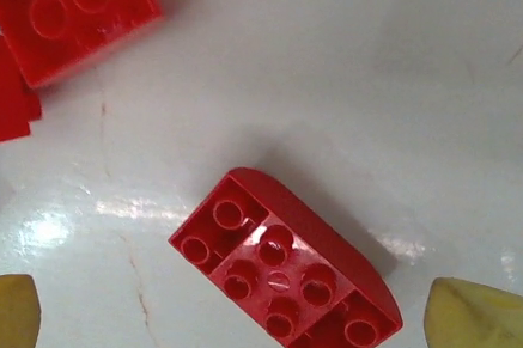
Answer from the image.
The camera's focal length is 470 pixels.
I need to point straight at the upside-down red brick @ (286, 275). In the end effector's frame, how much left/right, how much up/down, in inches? 0.6 in right and 0.9 in down
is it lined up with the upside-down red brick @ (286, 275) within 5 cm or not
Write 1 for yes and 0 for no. 1
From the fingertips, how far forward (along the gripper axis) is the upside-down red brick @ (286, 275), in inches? 1.2 in
